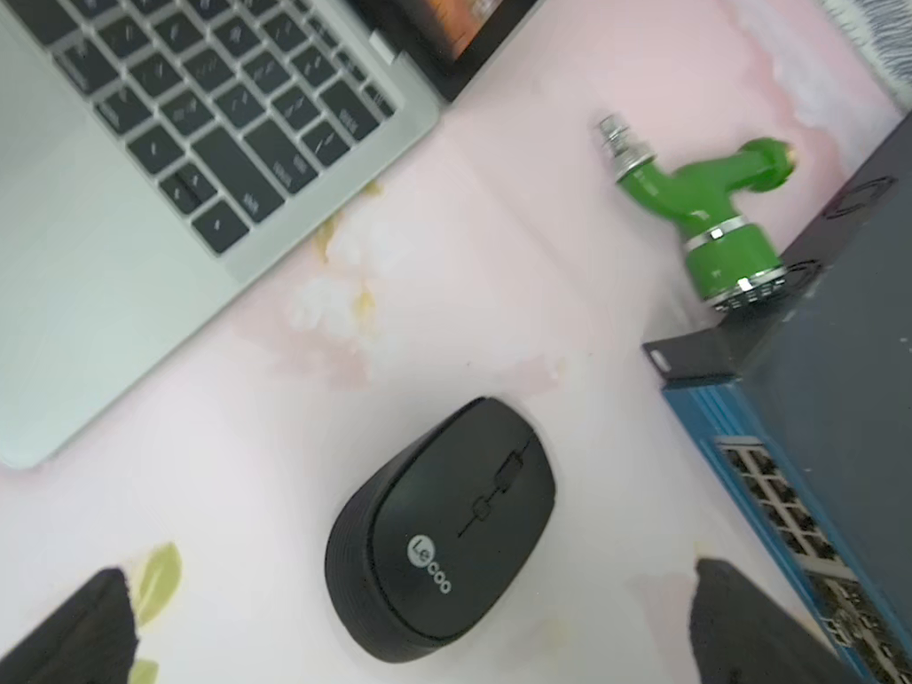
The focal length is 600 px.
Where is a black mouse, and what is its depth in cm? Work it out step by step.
Location: (436, 528)
Edges: (345, 627), (536, 437)
Size in the image = √((536 − 345)² + (627 − 437)²) = 269 px
True size ≈ 9.8 cm
Distance from the camera = focal length × true size ÷ size in the image = 600 × 9.8 ÷ 269 = 21.9 cm
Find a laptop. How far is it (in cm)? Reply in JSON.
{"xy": [70, 3], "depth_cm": 24.0}
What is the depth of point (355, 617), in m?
0.21
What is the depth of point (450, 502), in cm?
21.9
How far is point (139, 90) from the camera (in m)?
0.24
